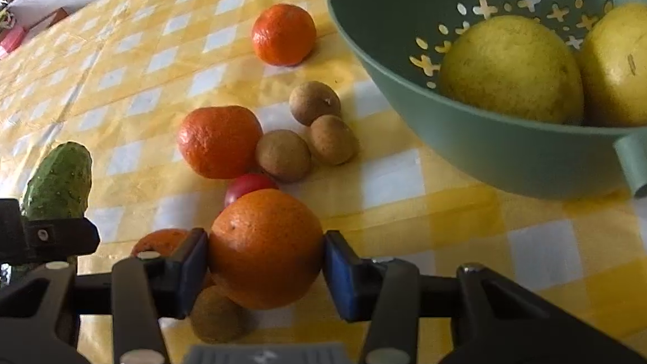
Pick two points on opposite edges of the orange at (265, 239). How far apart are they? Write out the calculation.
Real size ≈ 4.0 cm
Edge pixels: (264, 189), (268, 309)
Apparent size = √((268 - 264)² + (309 - 189)²) = 120 px
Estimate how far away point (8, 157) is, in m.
0.406
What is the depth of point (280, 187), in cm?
22.0
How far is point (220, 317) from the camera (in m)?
0.167
